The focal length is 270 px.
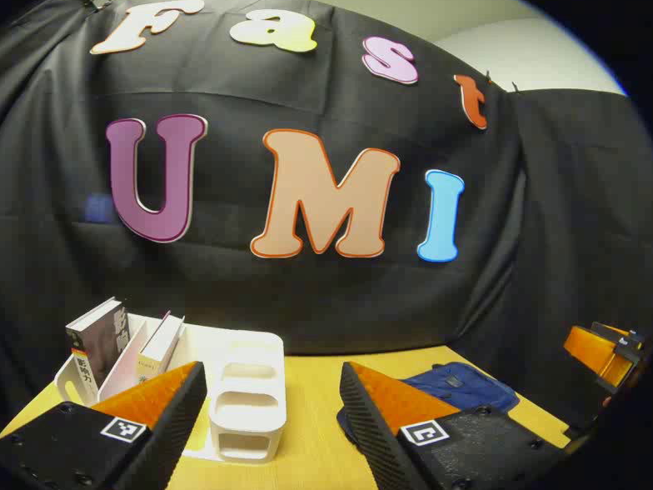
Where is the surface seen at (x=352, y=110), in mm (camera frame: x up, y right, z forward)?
(354, 75, 551)

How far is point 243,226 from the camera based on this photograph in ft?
1.736

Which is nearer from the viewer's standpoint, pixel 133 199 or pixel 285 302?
pixel 133 199

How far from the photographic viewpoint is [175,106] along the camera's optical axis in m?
0.415

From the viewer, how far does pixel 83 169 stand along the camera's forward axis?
0.379 metres

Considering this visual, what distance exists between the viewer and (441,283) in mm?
746

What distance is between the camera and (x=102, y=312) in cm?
28.4

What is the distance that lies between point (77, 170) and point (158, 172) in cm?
21.7

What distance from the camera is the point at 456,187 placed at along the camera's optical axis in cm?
68.1

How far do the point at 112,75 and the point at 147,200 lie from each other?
1.230ft

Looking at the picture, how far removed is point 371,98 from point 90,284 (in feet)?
2.836

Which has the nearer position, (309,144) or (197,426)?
(197,426)

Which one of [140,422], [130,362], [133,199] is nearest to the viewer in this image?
[140,422]

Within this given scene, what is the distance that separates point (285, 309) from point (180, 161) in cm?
45.1

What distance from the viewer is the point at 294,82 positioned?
483 mm

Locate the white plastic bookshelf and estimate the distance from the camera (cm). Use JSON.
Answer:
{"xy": [248, 402], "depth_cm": 30.5}

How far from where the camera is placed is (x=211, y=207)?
0.498 metres

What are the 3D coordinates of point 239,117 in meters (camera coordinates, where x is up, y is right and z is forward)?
(0.298, -0.166, 0.467)
